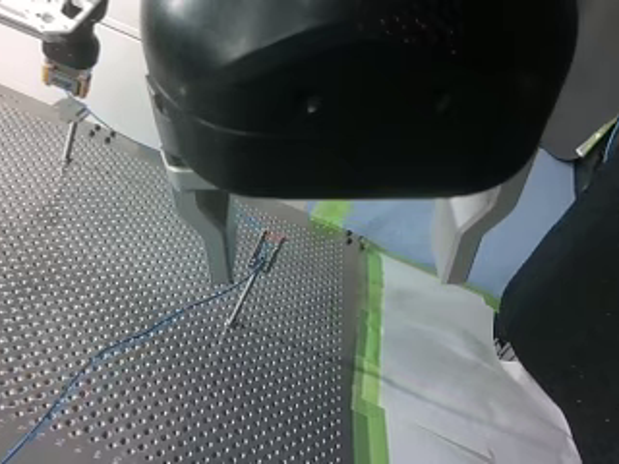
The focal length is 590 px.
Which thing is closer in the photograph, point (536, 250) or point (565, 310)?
point (565, 310)

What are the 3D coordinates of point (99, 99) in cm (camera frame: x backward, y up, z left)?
(-120.7, 27.2, 43.1)

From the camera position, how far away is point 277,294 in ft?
3.055

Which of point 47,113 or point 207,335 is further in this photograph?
point 47,113

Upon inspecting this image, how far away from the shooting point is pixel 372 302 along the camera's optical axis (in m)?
1.031

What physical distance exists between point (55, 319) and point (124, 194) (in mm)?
319

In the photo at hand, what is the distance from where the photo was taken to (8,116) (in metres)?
1.009

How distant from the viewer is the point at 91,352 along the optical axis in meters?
0.688

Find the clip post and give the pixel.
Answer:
(248, 285)

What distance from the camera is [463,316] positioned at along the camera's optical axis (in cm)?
114.9

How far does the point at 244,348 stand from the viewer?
2.637 ft

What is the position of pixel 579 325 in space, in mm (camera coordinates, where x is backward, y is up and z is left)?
(-1020, -161, -461)

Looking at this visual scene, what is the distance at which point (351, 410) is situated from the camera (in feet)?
2.613

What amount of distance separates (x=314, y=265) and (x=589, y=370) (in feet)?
1.606

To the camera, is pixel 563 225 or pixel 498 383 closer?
pixel 498 383

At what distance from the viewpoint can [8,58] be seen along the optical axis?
3.850 ft

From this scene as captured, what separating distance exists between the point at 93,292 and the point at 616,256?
81.6 cm

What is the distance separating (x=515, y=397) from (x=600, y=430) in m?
0.134
